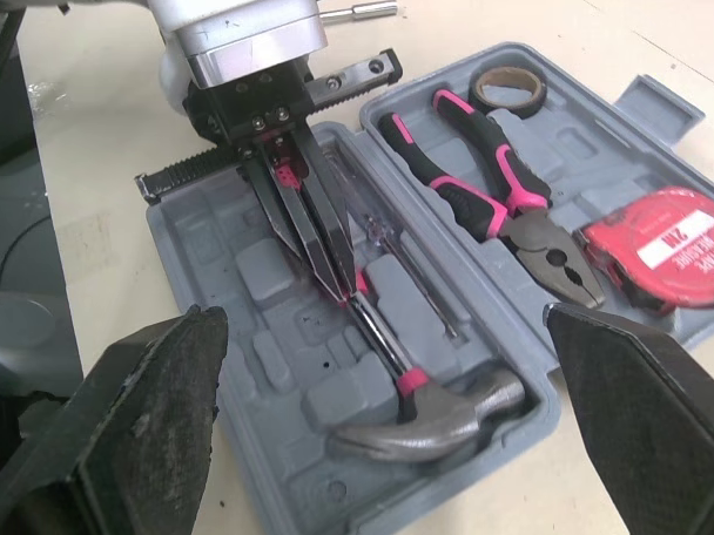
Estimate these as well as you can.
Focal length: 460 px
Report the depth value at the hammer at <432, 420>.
0.177 meters.
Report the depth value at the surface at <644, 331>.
0.074 meters.
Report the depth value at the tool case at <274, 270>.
0.221 meters.
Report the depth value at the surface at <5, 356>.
0.343 meters.
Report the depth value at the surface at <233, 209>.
0.255 meters.
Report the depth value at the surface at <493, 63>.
0.300 meters.
